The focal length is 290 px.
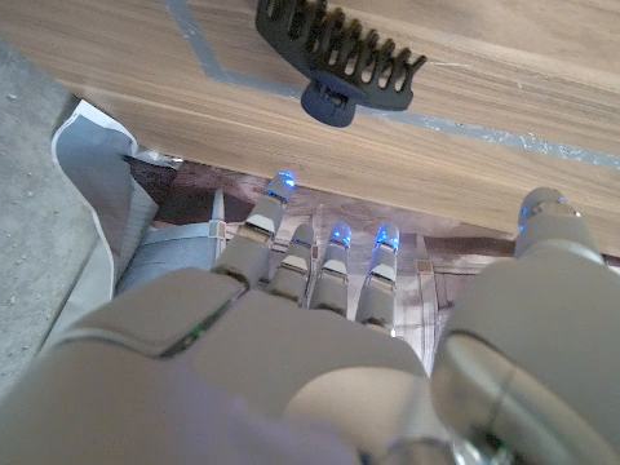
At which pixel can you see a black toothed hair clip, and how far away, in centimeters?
(340, 63), 18.2 centimeters

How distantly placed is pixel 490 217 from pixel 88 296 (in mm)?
627

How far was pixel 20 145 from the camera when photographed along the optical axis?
1.320 ft

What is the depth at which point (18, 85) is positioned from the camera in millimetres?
388

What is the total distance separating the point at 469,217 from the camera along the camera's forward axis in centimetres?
45.5

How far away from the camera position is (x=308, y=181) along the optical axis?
1.632 feet

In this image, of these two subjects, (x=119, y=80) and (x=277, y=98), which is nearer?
(x=277, y=98)

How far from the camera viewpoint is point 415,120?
26.3 cm

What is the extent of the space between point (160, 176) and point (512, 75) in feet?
1.84

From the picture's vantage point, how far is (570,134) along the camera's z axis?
0.22 metres

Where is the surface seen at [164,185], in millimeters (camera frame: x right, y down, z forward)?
(-251, -77, 565)

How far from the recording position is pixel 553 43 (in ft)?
0.51

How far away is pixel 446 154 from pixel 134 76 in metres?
0.34

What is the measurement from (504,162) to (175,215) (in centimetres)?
49.3

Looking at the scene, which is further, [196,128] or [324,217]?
[324,217]

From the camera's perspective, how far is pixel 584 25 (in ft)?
0.46

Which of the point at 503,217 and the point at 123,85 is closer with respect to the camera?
the point at 123,85

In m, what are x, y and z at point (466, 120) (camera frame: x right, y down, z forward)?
(0.141, -0.093, 0.241)
